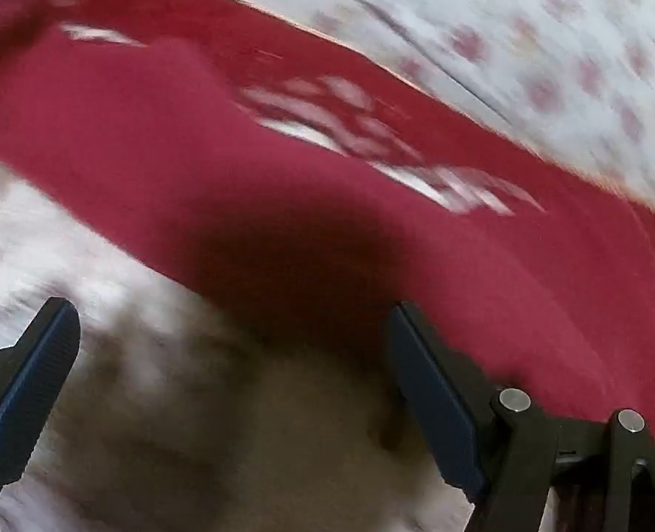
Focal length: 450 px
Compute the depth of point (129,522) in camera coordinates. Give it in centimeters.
11.3

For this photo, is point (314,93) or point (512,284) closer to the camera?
point (512,284)

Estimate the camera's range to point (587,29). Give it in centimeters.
29.6

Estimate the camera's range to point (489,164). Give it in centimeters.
30.1

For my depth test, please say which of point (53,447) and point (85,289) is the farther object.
point (85,289)

